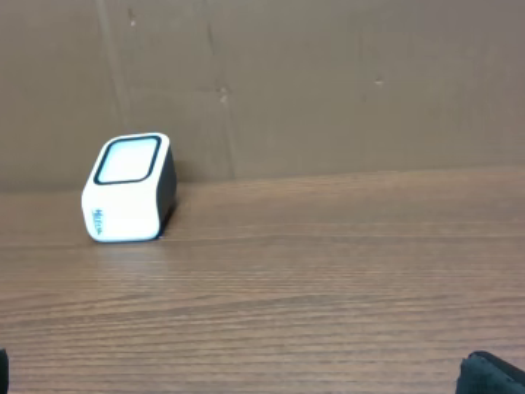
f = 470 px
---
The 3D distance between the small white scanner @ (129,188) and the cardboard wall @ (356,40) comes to 12.2 inches.
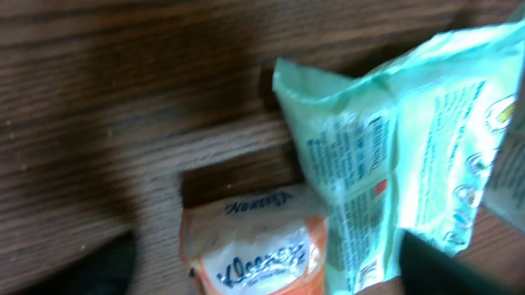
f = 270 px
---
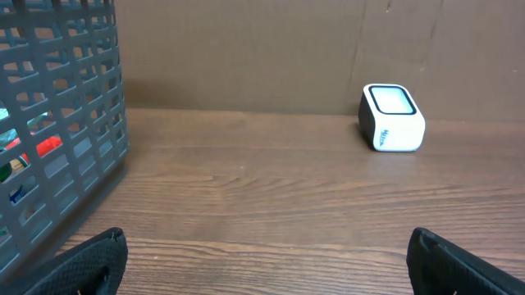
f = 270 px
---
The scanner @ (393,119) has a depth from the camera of 18.0 inches.
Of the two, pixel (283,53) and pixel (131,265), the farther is pixel (283,53).
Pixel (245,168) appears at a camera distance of 16.8 inches.
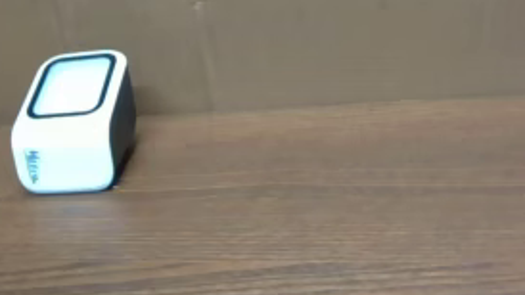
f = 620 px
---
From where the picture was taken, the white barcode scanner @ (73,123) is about 20.0 inches away.
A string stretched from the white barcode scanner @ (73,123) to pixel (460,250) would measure 12.3 inches.
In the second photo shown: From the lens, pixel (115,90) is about 3.1 inches away.
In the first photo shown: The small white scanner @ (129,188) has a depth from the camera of 20.1 inches.
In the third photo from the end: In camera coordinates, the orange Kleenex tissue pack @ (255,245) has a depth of 3.5 inches.
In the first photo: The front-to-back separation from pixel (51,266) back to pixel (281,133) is 4.5 inches.
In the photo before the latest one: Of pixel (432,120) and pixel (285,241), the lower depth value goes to pixel (285,241).
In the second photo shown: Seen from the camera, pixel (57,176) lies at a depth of 3.4 inches.
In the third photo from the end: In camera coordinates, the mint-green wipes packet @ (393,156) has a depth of 3.4 inches.
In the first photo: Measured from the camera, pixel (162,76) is 24.0 inches away.
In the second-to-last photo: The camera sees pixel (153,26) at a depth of 22.1 inches.
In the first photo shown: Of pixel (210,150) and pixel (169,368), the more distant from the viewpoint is pixel (210,150).
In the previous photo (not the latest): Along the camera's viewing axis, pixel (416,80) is 22.8 inches out.
